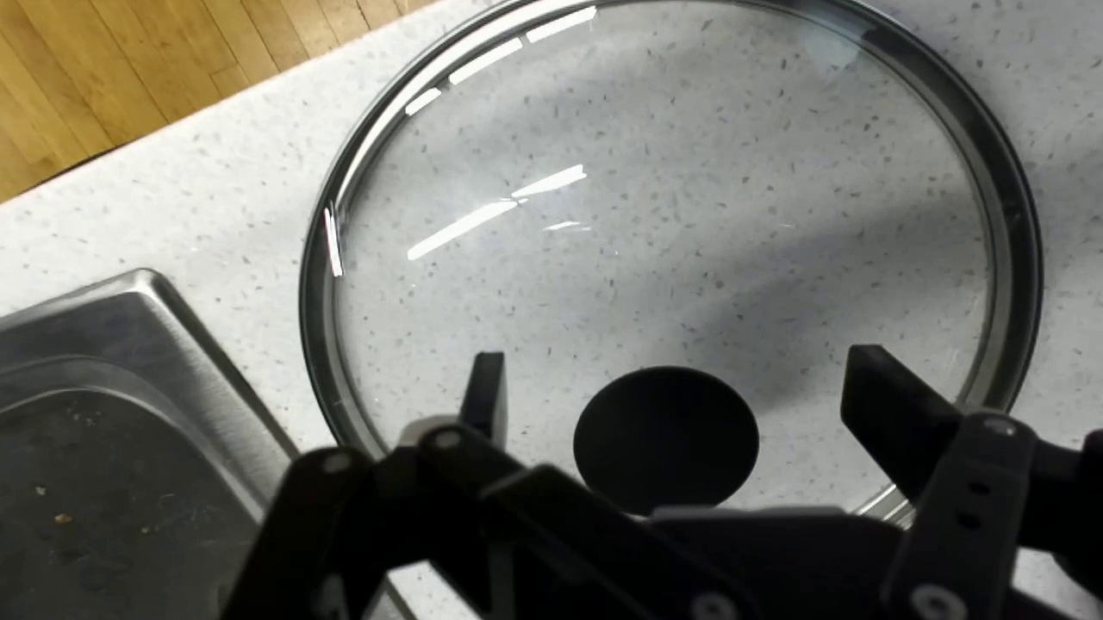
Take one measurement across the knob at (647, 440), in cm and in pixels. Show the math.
Actual size ≈ 5.7 cm
Opposite edges: (573, 451), (756, 426)
Size in pixels = √((756 - 573)² + (451 - 426)²) = 185 px
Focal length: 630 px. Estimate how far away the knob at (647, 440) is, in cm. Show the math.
Depth = focal length × actual size / size in pixels = 630 × 5.7 / 185 = 19.4 cm
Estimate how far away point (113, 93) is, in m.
1.118
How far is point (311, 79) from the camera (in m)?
0.221
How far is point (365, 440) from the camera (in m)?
0.285
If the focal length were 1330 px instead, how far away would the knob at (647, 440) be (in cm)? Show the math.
Depth = focal length × actual size / size in pixels = 1330 × 5.7 / 185 = 41.0 cm
